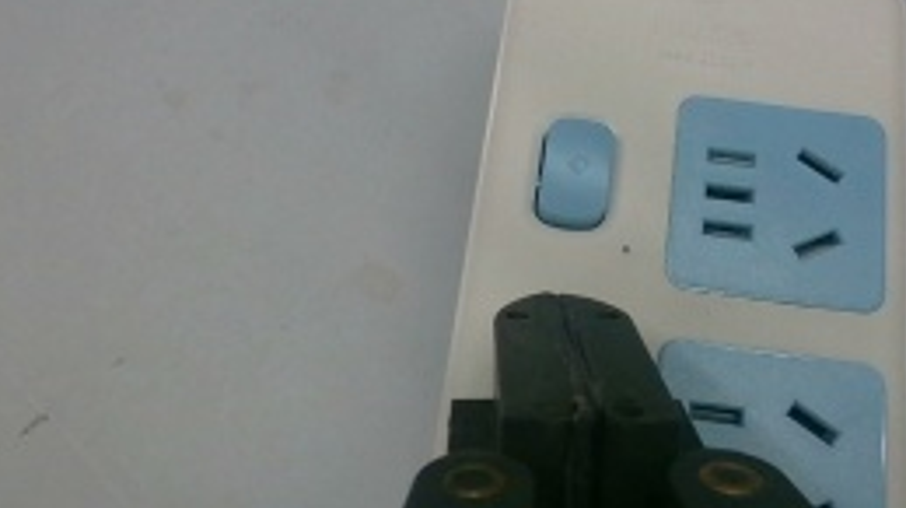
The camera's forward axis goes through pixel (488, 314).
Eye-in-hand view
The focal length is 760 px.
What would the coordinates of the power strip be in the camera's reference frame (x right, y down, z forward), in centimeters?
Answer: 3.3, -1.9, 12.2
Provide the 3D position vector of the blue switch button in the camera's frame, axes x right, y down, z forward, in centimeters.
Answer: 1.4, -2.1, 12.2
